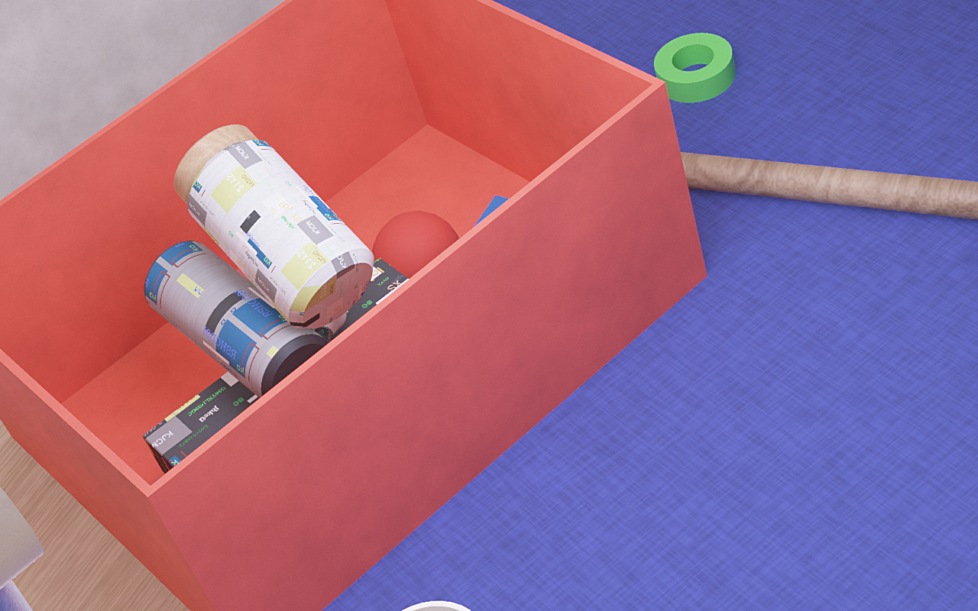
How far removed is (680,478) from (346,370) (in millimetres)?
225

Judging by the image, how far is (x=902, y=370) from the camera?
1103 millimetres

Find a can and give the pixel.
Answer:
[227,316]

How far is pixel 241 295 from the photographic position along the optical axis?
109.8 centimetres

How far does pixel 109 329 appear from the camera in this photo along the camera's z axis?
1.262 metres

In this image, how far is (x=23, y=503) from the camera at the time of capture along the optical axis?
3.955 feet

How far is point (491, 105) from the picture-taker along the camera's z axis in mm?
1276

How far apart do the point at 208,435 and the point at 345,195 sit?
0.304 m

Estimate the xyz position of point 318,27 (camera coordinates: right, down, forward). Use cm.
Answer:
(-12.2, -20.0, 127.1)

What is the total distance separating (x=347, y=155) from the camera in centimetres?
134.2

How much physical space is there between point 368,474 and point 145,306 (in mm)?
298

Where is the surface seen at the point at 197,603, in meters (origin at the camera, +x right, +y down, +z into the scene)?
(-0.174, 0.178, 1.060)

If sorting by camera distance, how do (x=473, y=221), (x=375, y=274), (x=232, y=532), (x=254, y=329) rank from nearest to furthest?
1. (x=232, y=532)
2. (x=254, y=329)
3. (x=375, y=274)
4. (x=473, y=221)

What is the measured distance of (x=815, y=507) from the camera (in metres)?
1.047

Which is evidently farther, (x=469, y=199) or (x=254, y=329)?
(x=469, y=199)

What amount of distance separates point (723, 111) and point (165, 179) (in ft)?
1.350

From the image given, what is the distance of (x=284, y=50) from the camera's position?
49.59 inches

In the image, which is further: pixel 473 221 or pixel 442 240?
pixel 473 221
